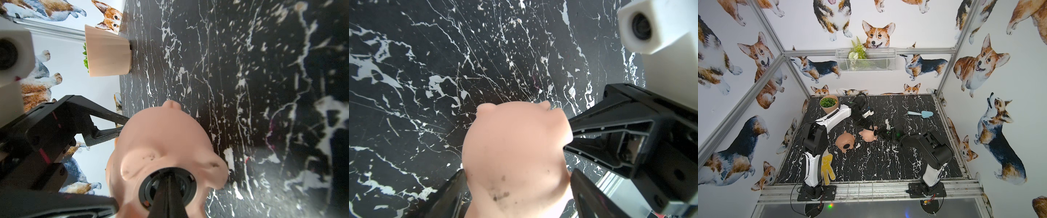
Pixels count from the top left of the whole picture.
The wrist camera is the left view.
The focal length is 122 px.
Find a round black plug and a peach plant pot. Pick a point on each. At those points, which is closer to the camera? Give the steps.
Round black plug: pixel (147, 187), depth ≈ 8.1 cm
Peach plant pot: pixel (108, 52), depth ≈ 34.5 cm
Compare the depths: 8.1 < 34.5
Closer to the camera: round black plug
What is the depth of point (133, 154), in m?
0.075
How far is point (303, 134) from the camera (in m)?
0.075
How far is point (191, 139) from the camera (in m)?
0.083
